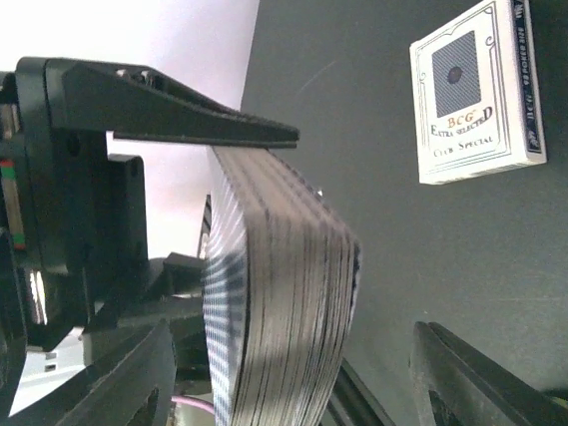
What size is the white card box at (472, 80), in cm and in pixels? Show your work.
Real size ≈ 8.9 cm
Endpoints: (465, 12), (483, 174)
Size in pixels = √((483 − 465)² + (174 − 12)²) = 163 px
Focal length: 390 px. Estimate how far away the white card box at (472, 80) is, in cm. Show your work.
Distance from the camera = focal length × real size / size in pixels = 390 × 8.9 / 163 = 21.3 cm
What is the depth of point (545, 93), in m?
0.19
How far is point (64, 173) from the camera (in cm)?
12.7
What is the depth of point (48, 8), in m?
0.48
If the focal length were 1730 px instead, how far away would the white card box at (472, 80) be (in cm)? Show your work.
Distance from the camera = focal length × real size / size in pixels = 1730 × 8.9 / 163 = 94.5 cm
